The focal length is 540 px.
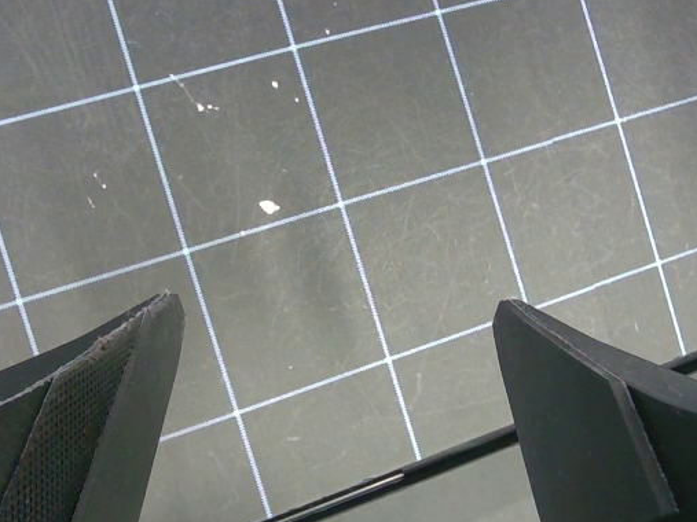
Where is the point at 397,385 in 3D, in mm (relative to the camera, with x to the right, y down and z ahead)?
(33, 83, 365)

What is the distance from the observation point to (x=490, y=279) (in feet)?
1.23

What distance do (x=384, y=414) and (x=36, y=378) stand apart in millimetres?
298

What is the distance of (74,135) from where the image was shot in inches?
13.11

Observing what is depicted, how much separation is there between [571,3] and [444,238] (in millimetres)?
197

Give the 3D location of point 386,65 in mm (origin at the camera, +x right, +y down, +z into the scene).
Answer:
(26, -133, 362)

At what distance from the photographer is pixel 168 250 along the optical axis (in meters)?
0.34

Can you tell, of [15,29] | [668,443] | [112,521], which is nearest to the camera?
[668,443]

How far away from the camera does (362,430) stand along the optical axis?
362 millimetres

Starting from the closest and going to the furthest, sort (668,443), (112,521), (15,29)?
1. (668,443)
2. (112,521)
3. (15,29)

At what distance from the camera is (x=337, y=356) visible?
0.36m

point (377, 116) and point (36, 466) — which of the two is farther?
point (377, 116)

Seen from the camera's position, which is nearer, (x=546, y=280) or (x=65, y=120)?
(x=65, y=120)

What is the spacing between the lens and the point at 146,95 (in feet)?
1.11

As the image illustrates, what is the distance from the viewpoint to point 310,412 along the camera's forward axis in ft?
1.17

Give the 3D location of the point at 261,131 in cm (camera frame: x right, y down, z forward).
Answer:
(-5.7, -8.5, 35.0)

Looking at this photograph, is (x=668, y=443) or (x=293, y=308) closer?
(x=668, y=443)

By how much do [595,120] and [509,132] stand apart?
68 millimetres

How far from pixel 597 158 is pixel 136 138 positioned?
1.042 ft

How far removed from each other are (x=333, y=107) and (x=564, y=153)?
0.552 ft

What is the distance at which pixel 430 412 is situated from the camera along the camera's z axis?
369 millimetres

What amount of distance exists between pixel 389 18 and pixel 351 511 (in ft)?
1.09

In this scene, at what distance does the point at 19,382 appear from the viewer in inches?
3.42
